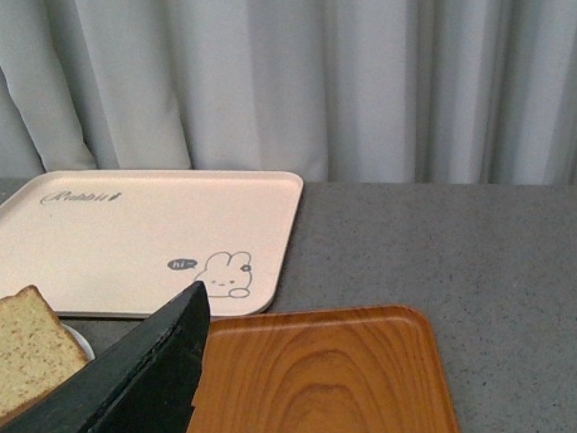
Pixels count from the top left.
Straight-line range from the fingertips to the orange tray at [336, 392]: 34.2 centimeters.
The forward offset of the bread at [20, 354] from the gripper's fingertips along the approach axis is 17.6 centimeters.
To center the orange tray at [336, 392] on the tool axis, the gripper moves 3.1 centimeters left and 28.2 centimeters down.
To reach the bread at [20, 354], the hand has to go left.
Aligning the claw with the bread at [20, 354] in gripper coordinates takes 26.2 centimeters left and 22.4 centimeters down.
